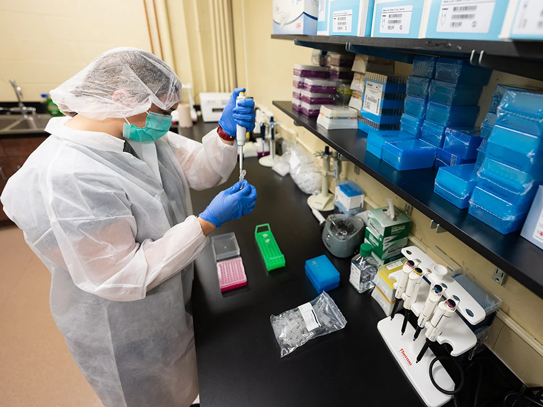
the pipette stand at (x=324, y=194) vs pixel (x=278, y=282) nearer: pixel (x=278, y=282)
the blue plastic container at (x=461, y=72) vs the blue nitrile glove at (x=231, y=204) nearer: the blue plastic container
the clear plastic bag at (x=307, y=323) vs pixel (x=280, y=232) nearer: the clear plastic bag at (x=307, y=323)
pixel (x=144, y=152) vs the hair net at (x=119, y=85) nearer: the hair net at (x=119, y=85)
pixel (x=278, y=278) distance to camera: 98.3 centimeters
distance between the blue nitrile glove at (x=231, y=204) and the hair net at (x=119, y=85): 38.9 centimeters
